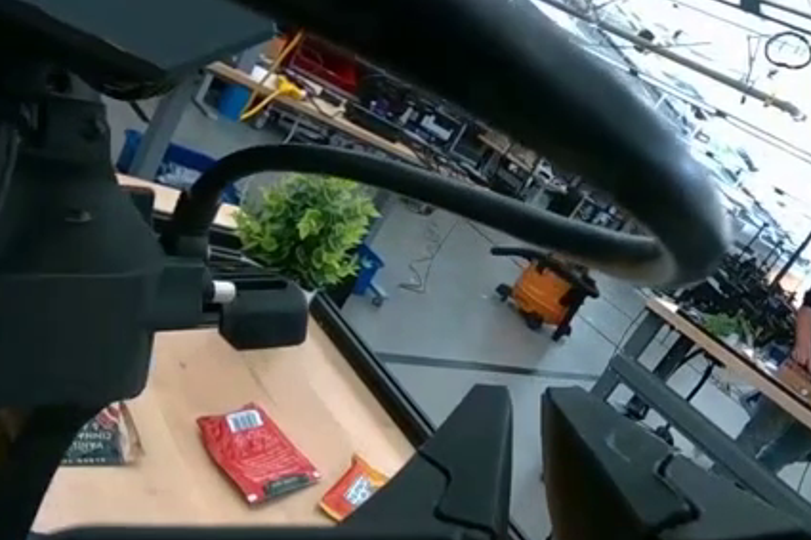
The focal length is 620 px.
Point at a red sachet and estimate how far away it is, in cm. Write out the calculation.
Pixel: (264, 464)
Edge pixels: (225, 415), (287, 492)
Size in the image = √((287 - 225)² + (492 - 415)²) = 99 px
Real size ≈ 6.6 cm
Distance = focal length × real size / size in the image = 620 × 6.6 / 99 = 41.3 cm
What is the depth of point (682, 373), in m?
3.066
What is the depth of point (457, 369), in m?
2.932
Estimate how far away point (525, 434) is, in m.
2.766
